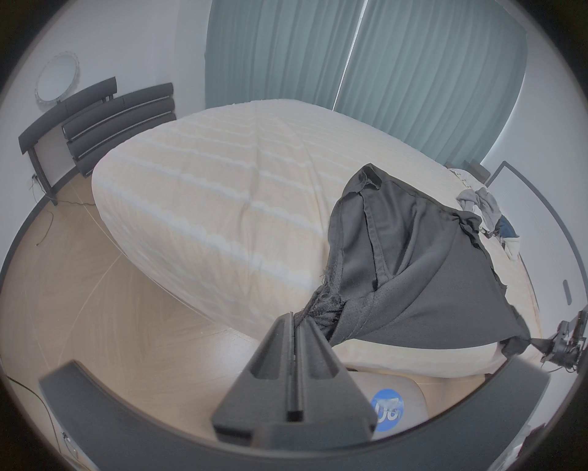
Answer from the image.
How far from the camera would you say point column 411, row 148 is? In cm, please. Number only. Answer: 91.1
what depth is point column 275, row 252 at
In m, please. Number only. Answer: 0.175
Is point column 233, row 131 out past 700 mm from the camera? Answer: No
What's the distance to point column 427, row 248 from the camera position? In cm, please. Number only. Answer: 21.3
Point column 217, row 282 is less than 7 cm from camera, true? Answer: No
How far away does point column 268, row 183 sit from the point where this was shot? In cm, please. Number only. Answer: 24.6
